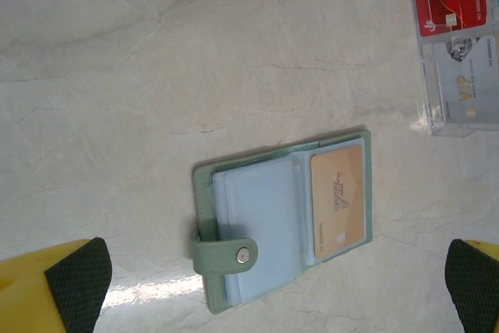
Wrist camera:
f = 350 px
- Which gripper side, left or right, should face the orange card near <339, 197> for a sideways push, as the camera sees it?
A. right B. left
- A. right
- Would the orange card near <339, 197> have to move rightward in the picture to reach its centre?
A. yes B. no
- B. no
